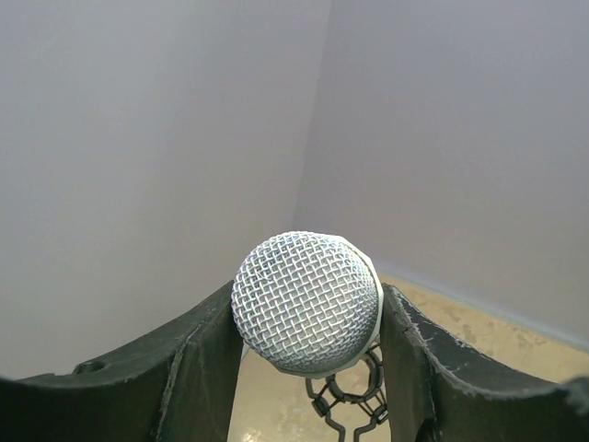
Is point [129, 151] located more distant from the camera compared to point [450, 153]?
=> No
Point [182, 392] or point [436, 307], farther from camera?
=> Point [436, 307]
How much larger is the depth of point [463, 243] than that of point [147, 103]?
=> Approx. 443 mm
What depth would a depth sensor at the camera report for point [444, 216]?
=> Approx. 810 mm
Based on this photo, what's the distance between point [444, 216] and point [147, 103]?
=> Approx. 631 mm
